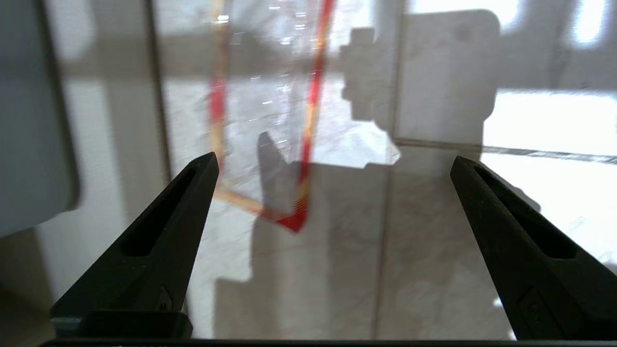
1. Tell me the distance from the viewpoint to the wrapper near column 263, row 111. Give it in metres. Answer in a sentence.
In this image, the depth of the wrapper near column 263, row 111 is roughly 0.160 metres.
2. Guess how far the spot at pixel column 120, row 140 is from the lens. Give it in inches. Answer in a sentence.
The distance between the lens and the spot at pixel column 120, row 140 is 6.8 inches.
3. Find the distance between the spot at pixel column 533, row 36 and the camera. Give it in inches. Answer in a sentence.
Seen from the camera, the spot at pixel column 533, row 36 lies at a depth of 4.3 inches.
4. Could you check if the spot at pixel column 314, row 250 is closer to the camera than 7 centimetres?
nope
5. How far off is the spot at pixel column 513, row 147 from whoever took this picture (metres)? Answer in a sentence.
The spot at pixel column 513, row 147 lies at roughly 0.119 metres from the camera.
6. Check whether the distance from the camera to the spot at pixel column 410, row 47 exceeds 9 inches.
nope
